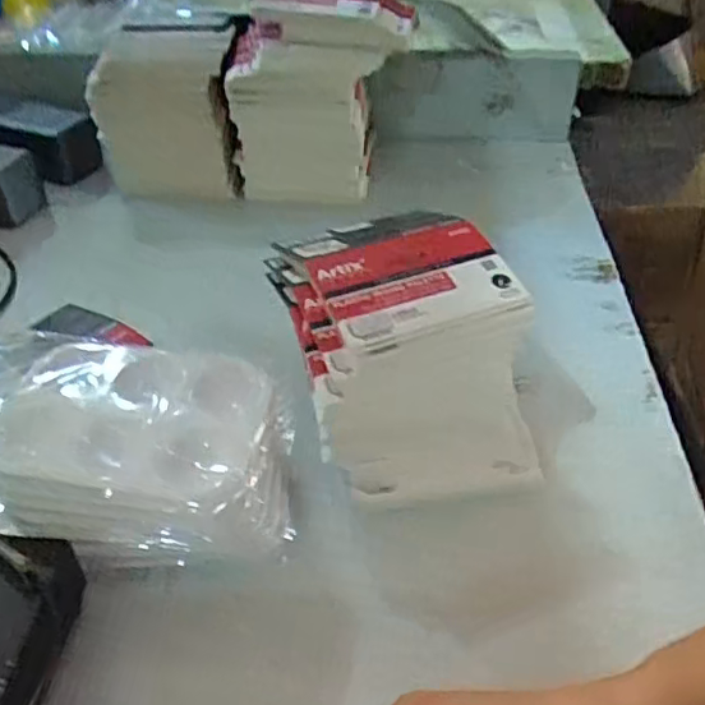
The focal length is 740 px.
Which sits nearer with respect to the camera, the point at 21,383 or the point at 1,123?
the point at 21,383

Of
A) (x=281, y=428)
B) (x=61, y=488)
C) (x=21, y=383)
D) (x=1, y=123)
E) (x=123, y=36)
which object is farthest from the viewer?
(x=1, y=123)

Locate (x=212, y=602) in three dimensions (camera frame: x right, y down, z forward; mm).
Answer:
(-68, 121, 358)

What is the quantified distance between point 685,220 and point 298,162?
45.3 centimetres

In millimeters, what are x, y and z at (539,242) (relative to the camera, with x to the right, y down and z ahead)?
(151, -89, 601)

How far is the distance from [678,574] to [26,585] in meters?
0.30

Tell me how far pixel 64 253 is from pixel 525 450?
1.326 ft

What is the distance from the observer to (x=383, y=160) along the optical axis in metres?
0.76

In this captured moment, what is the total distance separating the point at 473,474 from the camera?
401mm

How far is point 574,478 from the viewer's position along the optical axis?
0.41 metres

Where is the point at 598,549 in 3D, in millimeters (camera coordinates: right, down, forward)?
(125, 101, 379)

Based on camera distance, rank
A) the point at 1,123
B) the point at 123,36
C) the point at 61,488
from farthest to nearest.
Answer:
1. the point at 1,123
2. the point at 123,36
3. the point at 61,488

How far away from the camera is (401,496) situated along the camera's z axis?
394mm

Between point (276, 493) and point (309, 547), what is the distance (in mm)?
32

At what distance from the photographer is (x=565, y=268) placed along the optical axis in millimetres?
575

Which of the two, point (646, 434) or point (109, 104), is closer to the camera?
point (646, 434)

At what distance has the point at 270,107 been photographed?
604 mm

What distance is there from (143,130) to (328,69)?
0.549ft

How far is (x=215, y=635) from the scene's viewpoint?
0.35 m

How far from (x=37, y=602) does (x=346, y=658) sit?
0.451ft

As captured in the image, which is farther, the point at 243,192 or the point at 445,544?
the point at 243,192

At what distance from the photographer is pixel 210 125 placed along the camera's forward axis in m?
0.63

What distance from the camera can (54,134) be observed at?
673 mm
